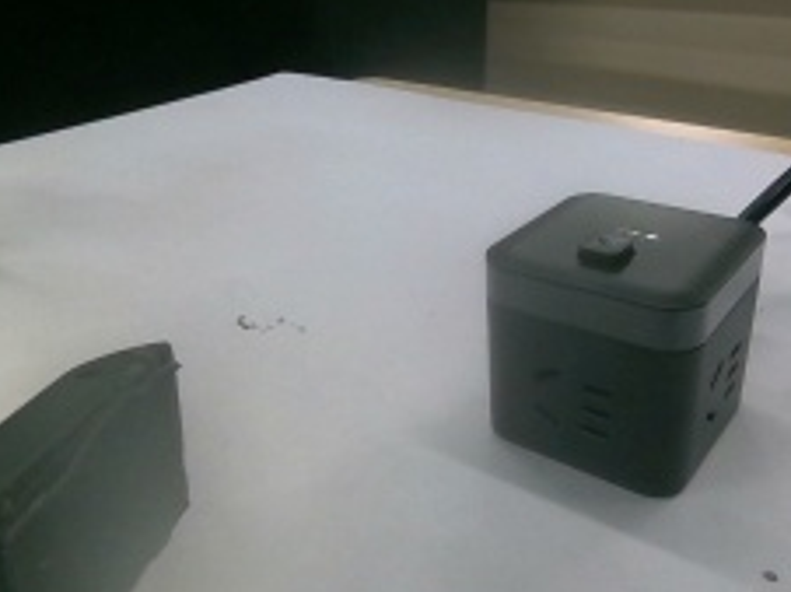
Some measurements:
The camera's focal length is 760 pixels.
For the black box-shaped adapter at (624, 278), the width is 7.1 cm.
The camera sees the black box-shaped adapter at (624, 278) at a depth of 18.0 cm.
